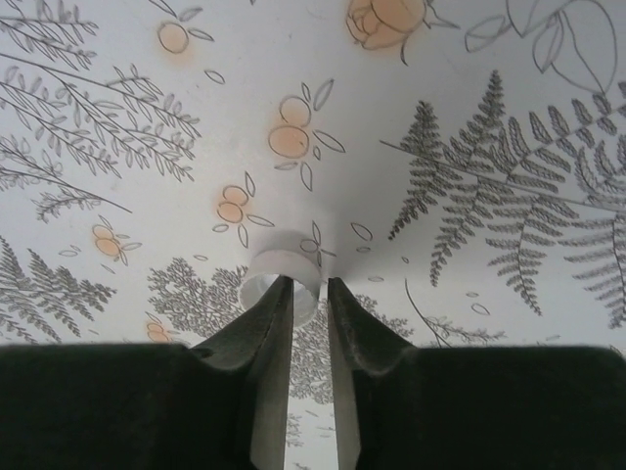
closest between the surface at column 26, row 164 and the surface at column 144, row 107:
The surface at column 144, row 107
camera-nearest of the surface at column 405, row 193 and the surface at column 570, row 342:
The surface at column 405, row 193
the surface at column 585, row 81 depth from viewpoint:
98 millimeters
distance between the surface at column 304, row 134 and the surface at column 412, row 28:
41 millimeters
camera depth of the surface at column 304, row 134:
119 millimeters
camera range to the surface at column 412, row 28:
97 millimeters
